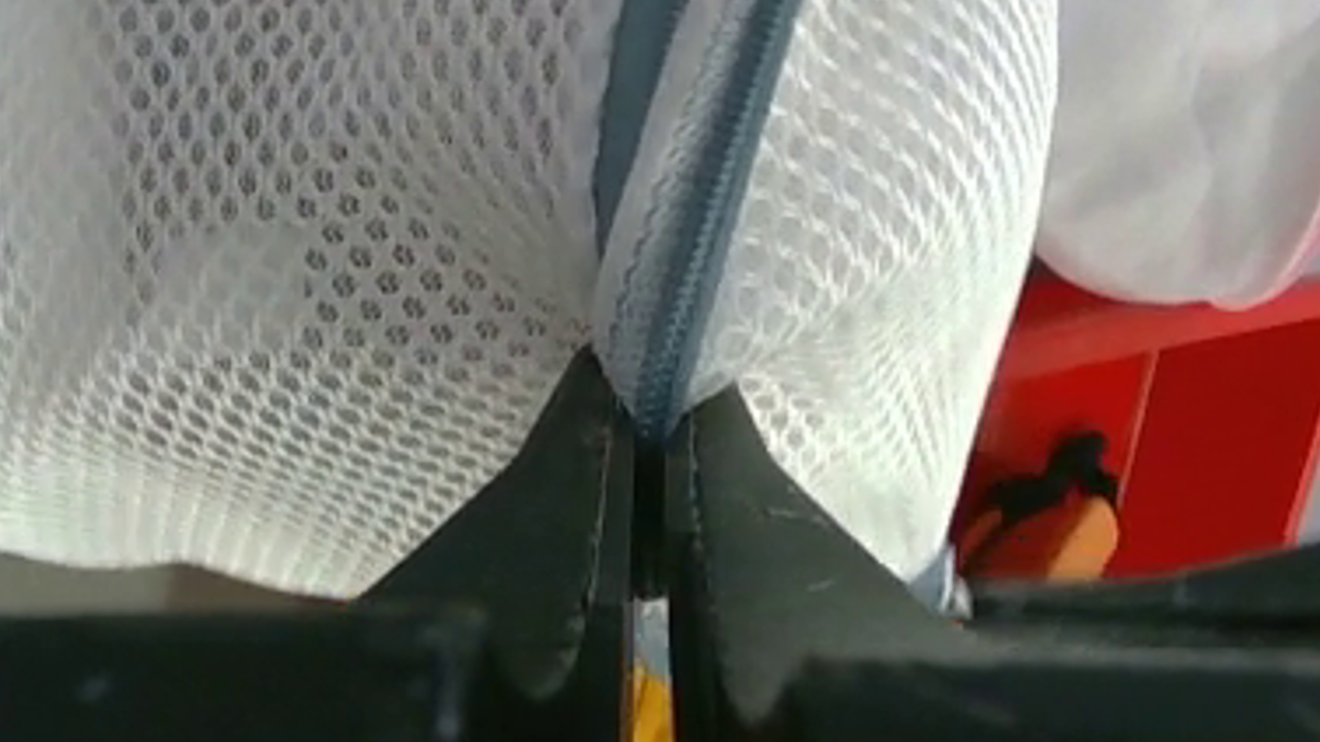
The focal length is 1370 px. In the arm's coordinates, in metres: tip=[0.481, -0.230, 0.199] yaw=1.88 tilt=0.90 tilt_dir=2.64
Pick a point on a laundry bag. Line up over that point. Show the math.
Laundry bag: at (351, 22)
Spot straight below the gripper: (653, 377)
Gap right in the image ≈ -0.022 m
Gap up in the image ≈ 0.040 m
Image right, in the arm's axes = (cos(yaw), sin(yaw)) = (cos(1.88), sin(1.88)) = (-0.304, 0.953)
Image up, in the arm's axes = (-sin(yaw), cos(yaw)) = (-0.953, -0.304)
Move = gap right × image right + gap up × image up = -0.022 × (-0.304, 0.953) + 0.040 × (-0.953, -0.304) = (-0.031, -0.033) m
New position = tip + move = (0.481, -0.230) + (-0.031, -0.033) = (0.450, -0.263) m
Length of the move = √((-0.031)² + (-0.033)²) = 0.045 m
Lined up before the move (within 0.02 m)? 0.045 ≥ 0.02, so no
